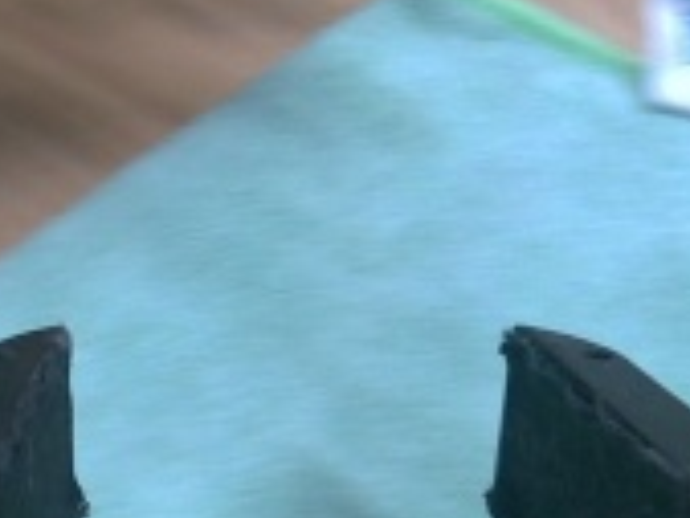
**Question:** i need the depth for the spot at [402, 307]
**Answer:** about 17.2 cm

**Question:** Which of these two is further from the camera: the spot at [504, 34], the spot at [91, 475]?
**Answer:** the spot at [504, 34]

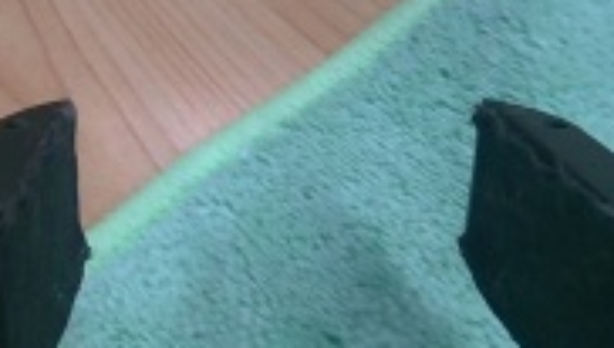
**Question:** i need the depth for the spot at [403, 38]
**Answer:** about 16.5 cm

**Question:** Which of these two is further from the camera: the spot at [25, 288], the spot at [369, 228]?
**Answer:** the spot at [369, 228]

